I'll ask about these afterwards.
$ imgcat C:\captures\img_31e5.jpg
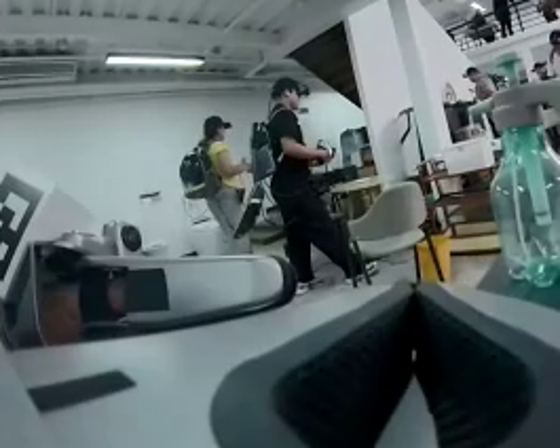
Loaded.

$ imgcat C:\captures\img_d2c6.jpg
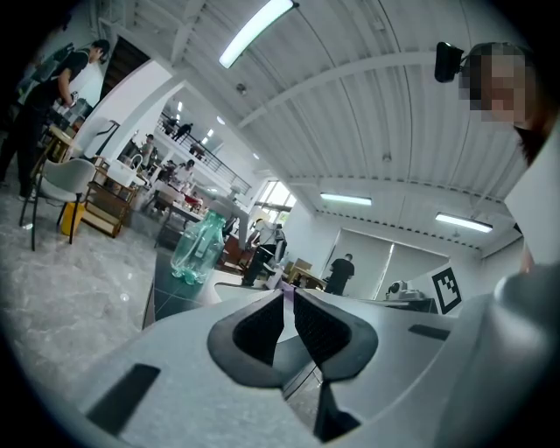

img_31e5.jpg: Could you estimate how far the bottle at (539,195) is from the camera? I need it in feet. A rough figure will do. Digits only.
1
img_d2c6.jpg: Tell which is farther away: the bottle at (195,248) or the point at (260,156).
point at (260,156)
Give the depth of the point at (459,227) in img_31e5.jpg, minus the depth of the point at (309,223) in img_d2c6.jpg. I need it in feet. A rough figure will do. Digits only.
-9
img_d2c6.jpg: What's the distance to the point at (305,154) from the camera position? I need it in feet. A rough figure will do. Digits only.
9
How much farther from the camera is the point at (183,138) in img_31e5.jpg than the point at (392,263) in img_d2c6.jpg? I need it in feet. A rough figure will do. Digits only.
6
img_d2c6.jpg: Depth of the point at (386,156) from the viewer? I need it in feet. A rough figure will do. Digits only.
5
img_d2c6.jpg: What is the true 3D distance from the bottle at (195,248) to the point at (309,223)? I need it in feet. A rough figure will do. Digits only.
16
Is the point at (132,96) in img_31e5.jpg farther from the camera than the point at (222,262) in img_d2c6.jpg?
yes
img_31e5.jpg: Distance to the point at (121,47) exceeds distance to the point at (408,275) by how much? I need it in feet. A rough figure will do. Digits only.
4
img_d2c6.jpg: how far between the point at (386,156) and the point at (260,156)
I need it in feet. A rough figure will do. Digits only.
8
